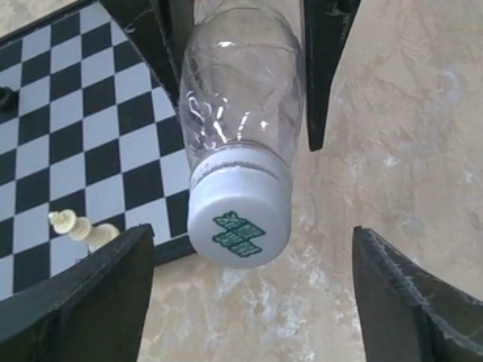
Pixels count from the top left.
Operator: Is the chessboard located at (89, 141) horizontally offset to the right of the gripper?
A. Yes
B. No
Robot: B
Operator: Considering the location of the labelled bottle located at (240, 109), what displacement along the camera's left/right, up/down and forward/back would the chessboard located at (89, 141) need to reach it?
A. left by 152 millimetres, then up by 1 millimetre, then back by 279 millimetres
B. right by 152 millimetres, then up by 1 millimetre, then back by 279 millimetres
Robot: B
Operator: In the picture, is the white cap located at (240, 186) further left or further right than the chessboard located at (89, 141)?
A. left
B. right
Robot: B
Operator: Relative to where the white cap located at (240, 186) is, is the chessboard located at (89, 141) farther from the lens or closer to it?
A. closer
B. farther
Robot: B
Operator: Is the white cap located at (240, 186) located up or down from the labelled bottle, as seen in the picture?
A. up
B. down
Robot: B
